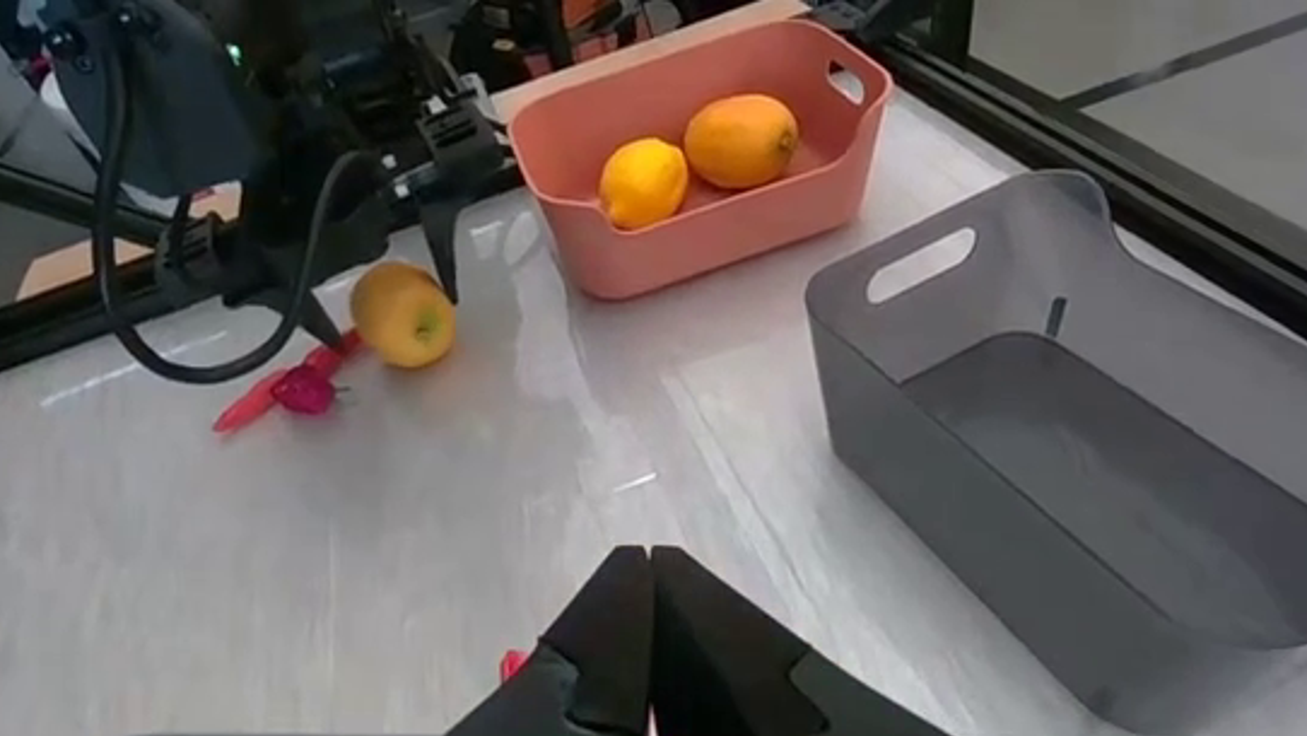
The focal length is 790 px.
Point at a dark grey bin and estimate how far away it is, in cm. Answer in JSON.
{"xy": [1081, 435], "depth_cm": 33.5}
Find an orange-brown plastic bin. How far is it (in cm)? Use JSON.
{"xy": [698, 167], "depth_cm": 50.6}
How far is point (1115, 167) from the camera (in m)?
0.430
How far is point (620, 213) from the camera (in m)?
0.478
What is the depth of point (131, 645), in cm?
37.7
